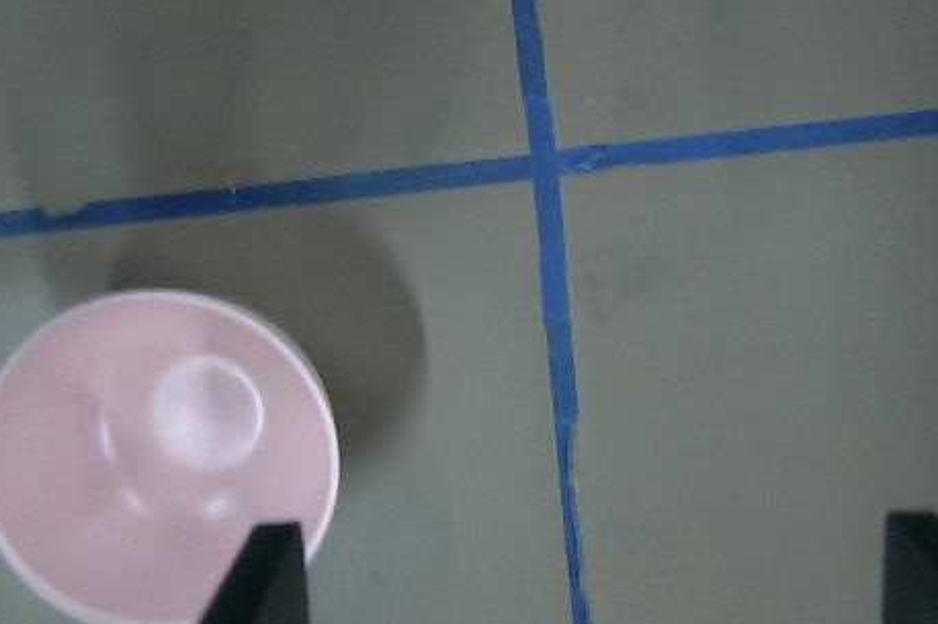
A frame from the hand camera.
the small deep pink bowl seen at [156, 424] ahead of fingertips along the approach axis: 0.200 m
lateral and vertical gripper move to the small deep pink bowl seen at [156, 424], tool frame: left 0.153 m / down 0.051 m
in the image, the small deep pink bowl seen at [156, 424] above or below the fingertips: above
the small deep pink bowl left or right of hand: left
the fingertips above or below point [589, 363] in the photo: below
